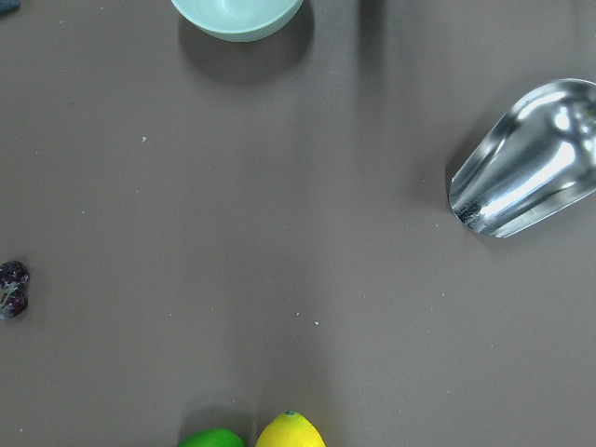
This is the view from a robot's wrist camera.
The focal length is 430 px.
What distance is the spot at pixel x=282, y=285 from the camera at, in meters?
0.411 meters
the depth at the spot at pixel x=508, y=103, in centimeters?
40.1 centimeters
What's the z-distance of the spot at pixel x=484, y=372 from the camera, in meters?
0.389 meters
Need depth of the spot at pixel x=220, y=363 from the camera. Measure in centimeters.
41.2 centimeters
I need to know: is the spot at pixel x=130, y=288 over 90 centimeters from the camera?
no
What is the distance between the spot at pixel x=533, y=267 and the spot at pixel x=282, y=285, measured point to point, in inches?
9.1 inches
